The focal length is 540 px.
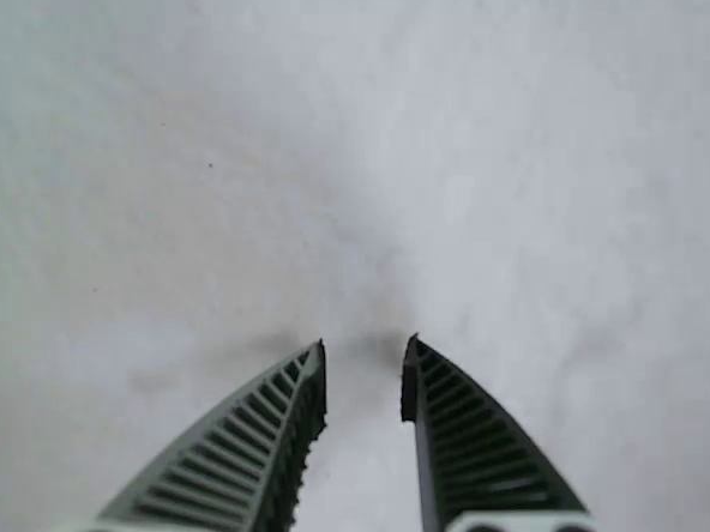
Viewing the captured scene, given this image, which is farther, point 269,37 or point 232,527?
point 269,37

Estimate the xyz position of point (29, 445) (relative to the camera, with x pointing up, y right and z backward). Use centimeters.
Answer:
(-4.3, -7.9, -13.2)

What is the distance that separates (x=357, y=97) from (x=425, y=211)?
30 mm

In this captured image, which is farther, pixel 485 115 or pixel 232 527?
pixel 485 115

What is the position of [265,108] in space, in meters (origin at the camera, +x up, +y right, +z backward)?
(0.035, -0.020, -0.122)

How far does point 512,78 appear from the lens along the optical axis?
0.12 meters

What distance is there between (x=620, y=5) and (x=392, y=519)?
131 mm

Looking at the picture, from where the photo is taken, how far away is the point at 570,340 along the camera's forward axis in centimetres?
12.9

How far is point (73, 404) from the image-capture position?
5.14 inches

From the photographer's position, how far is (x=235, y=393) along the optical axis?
0.337 feet

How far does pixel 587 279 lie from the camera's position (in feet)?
0.42

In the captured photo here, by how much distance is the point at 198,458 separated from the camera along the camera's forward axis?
3.37 inches

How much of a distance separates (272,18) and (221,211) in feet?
0.14

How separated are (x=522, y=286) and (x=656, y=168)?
0.04 meters

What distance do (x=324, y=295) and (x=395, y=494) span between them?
2.08 inches

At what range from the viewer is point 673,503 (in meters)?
0.14

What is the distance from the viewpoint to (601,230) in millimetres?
126

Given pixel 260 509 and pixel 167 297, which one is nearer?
pixel 260 509

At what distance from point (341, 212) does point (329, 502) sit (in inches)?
2.82

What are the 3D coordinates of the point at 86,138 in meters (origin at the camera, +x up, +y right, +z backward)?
(0.029, -0.060, -0.122)

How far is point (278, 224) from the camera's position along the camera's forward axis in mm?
125
